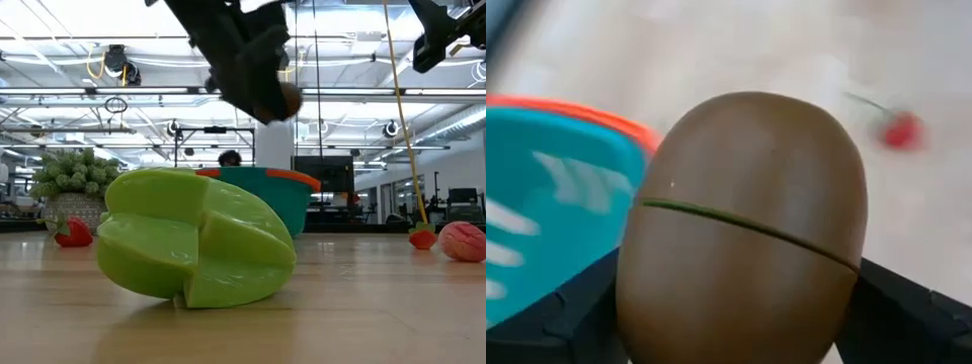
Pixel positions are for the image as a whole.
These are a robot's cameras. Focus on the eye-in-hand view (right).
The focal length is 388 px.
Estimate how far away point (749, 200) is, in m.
0.072
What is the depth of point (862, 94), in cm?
28.6
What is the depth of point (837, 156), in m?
0.079
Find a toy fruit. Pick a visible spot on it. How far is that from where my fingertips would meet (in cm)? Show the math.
Where the fingertips would meet: pixel (733, 263), depth ≈ 11.0 cm
Toy fruit: pixel (744, 246), depth ≈ 7.1 cm
Ahead = object depth - fingertip depth = 7.1 - 11.0 = -3.9 cm
Right of the fingertips ≈ -0.2 cm
Down from the fingertips ≈ -1.0 cm
Straight-line distance = √(ahead² + right² + down²) = √((-3.9)² + (-0.2)² + (-1.0)²) = 4.0 cm
